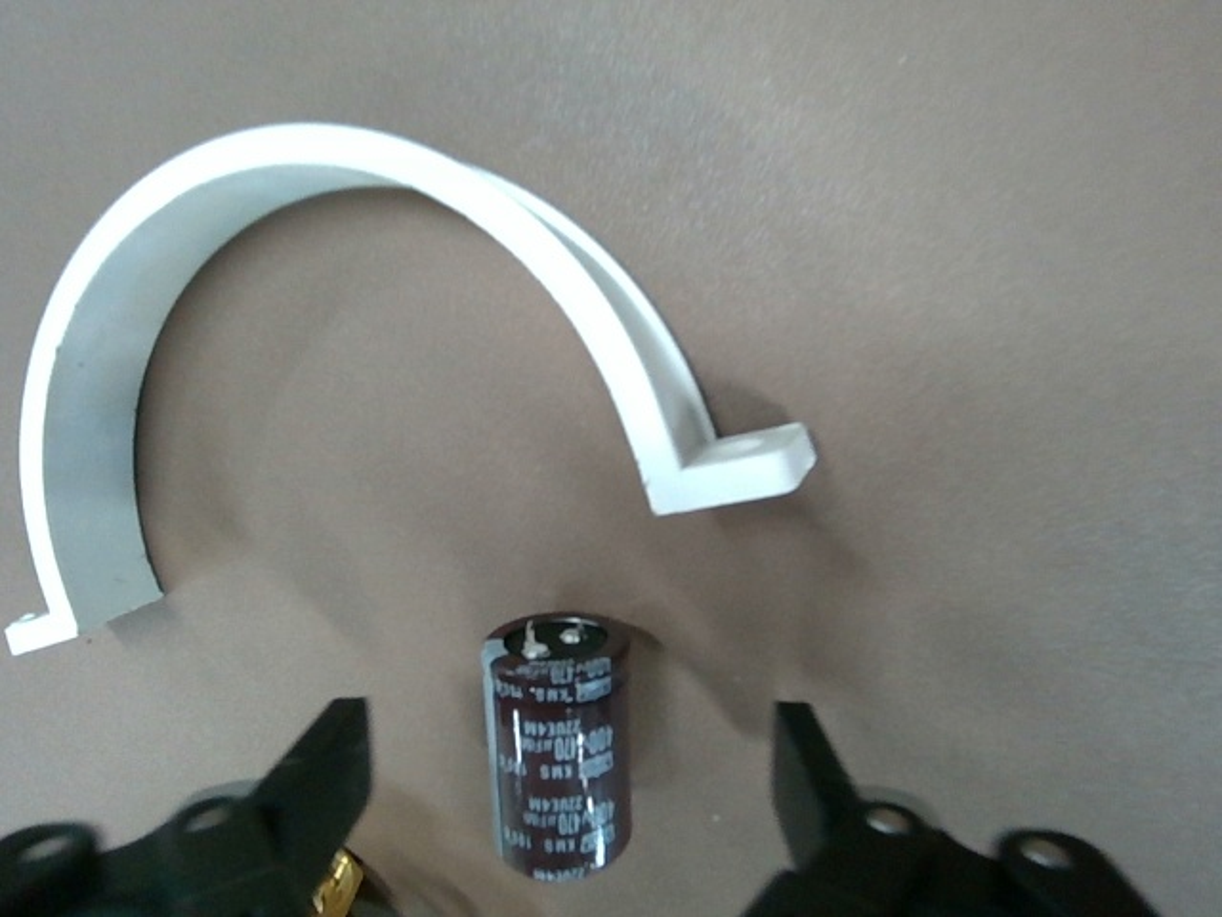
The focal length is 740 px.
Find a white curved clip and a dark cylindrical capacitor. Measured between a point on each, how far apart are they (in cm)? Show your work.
White curved clip: pixel (121, 285), depth ~ 16.3 cm
Dark cylindrical capacitor: pixel (554, 667), depth ~ 14.0 cm
Difference in the image plane ~ 12.6 cm
Depth difference = 16.3 - 14.0 = 2.3 cm
Total distance = sqrt(difference in the image plane**2 + depth difference**2) = sqrt(12.6**2 + 2.3**2) = 12.8 cm
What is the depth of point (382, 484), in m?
0.17
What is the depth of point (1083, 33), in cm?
11.9
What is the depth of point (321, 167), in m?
0.14
